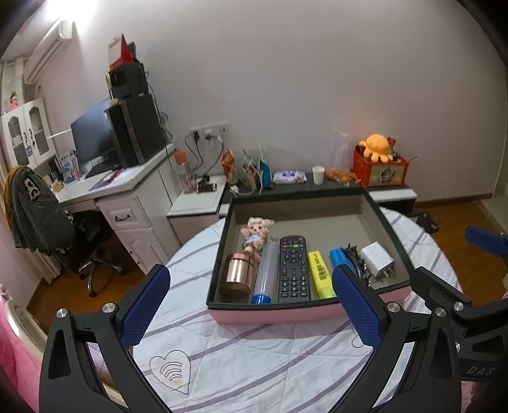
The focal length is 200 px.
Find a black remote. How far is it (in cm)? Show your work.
Location: (294, 270)
Edges: (279, 269), (308, 268)
Apparent span = sqrt((308 - 279)^2 + (269 - 268)^2) = 29 px
Physical span: about 4.3 cm
Distance from the camera = focal length * physical span / apparent span = 200 * 4.3 / 29 = 29.7 cm
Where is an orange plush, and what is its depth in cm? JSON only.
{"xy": [377, 145], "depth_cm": 87.9}
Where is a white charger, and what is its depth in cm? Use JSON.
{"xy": [378, 259], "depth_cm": 24.6}
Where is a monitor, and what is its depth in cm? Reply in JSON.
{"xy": [95, 140], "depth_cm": 99.3}
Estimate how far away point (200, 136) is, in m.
1.131
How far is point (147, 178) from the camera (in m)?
0.881
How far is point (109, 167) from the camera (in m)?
1.021
